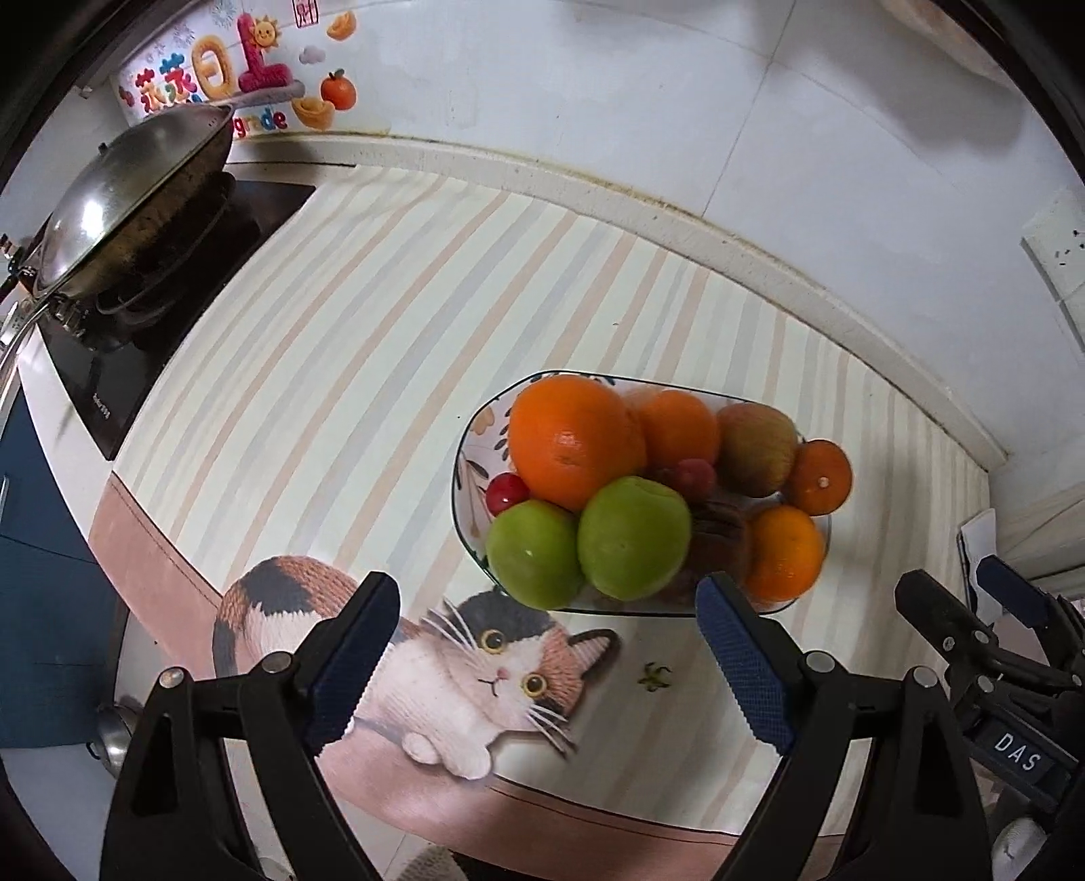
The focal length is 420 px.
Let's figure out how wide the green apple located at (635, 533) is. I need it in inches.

2.1 inches.

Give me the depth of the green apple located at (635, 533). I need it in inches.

7.0 inches.

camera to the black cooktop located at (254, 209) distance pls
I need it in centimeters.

36.3 centimeters.

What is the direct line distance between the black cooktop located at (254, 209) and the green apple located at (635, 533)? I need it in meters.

0.573 meters.

